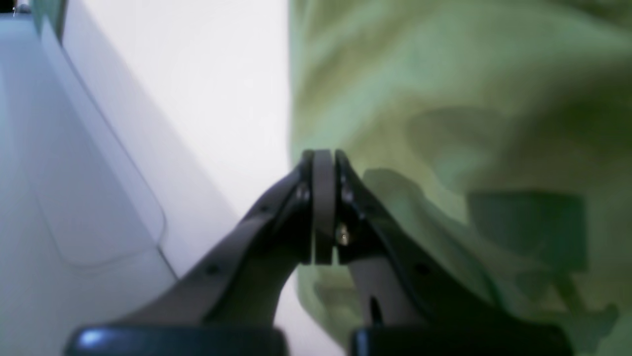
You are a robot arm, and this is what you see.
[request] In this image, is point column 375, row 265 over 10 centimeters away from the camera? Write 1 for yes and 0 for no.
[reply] 0
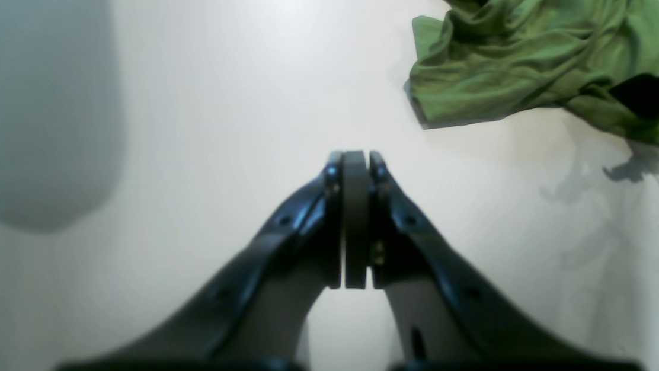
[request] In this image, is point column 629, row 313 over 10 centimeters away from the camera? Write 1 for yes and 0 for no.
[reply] 1
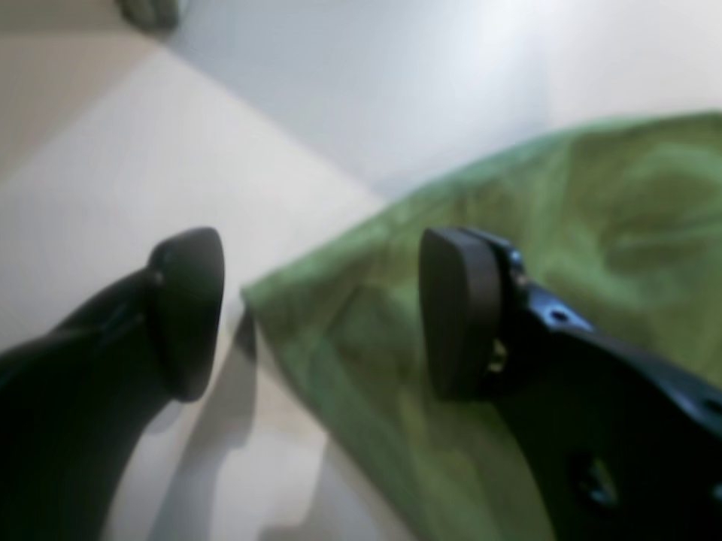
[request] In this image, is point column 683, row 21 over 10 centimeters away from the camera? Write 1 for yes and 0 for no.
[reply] 1
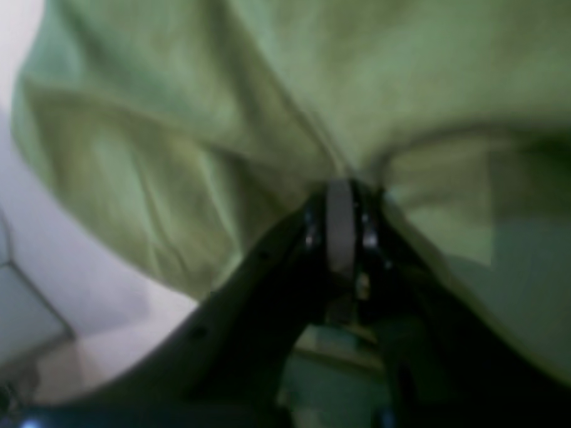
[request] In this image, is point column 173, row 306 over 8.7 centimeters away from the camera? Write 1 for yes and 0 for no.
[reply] 1
